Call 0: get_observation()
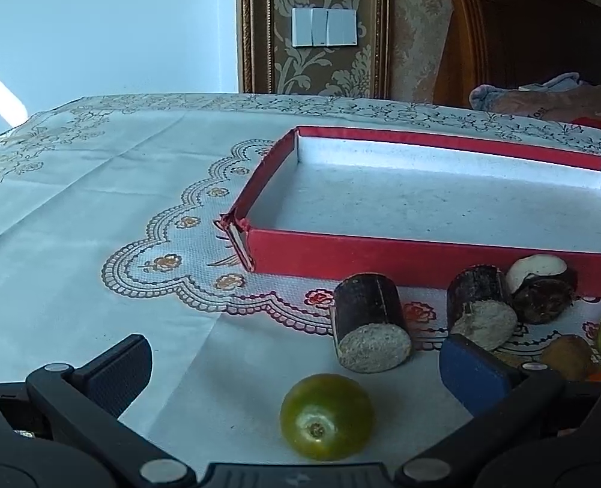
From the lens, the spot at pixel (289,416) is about 15.0 cm away.
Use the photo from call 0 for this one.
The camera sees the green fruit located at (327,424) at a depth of 14.5 cm.
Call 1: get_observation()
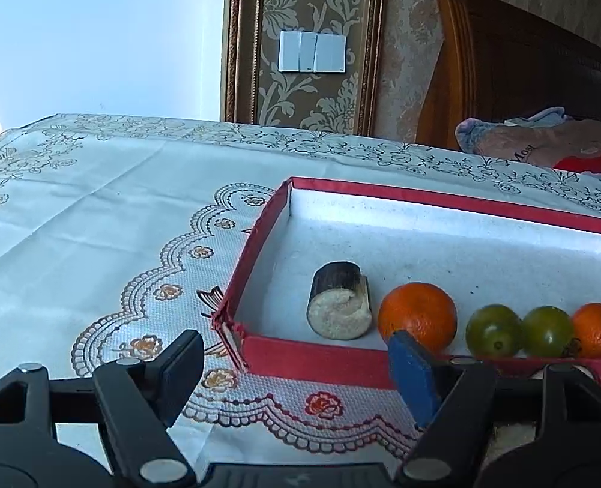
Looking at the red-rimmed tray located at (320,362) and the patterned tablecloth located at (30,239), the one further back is the patterned tablecloth.
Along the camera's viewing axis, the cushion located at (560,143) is 114.2 cm out.
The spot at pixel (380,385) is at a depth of 21.2 cm.
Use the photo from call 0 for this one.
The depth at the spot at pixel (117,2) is 75.9 cm.
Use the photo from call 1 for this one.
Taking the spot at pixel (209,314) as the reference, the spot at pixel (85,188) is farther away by 14.6 cm.
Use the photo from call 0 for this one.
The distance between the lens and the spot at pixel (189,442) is 16.0 cm.
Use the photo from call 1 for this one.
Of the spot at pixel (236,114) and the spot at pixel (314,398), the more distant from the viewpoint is the spot at pixel (236,114).
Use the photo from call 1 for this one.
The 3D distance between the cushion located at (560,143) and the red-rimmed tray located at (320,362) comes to 125.5 cm.
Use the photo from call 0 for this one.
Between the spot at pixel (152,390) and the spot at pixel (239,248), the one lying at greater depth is the spot at pixel (239,248).
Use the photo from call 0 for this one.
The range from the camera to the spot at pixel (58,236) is 29.6 cm.
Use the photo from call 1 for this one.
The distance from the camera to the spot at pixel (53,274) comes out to 27.6 cm.
